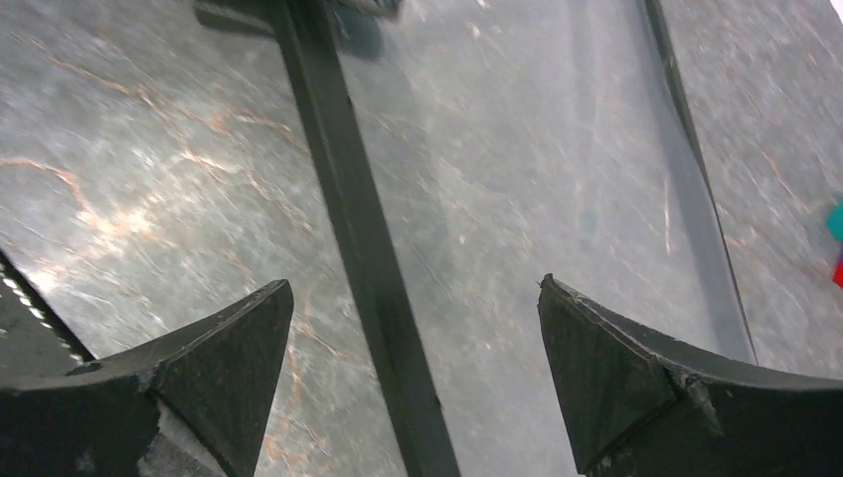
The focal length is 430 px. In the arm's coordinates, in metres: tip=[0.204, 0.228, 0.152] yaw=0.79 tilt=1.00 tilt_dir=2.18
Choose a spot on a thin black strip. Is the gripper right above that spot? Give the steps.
Thin black strip: pixel (373, 258)
Spot straight below the gripper: (356, 283)
Error right in the image ~ 0.011 m
Error up in the image ~ 0.017 m
Image right, in the arm's axes = (cos(yaw), sin(yaw)) = (cos(0.79), sin(0.79)) = (0.704, 0.710)
Image up, in the arm's axes = (-sin(yaw), cos(yaw)) = (-0.710, 0.704)
Move = error right * image right + error up * image up = 0.011 * (0.704, 0.710) + 0.017 * (-0.710, 0.704) = (-0.004, 0.020) m
Goal = tip + move = (0.204, 0.228) + (-0.004, 0.020) = (0.200, 0.248) m
Length of the move = sqrt((-0.004)**2 + 0.020**2) = 0.02040 m
Lined up (within 0.02 m)? 0.02040 >= 0.02, so no
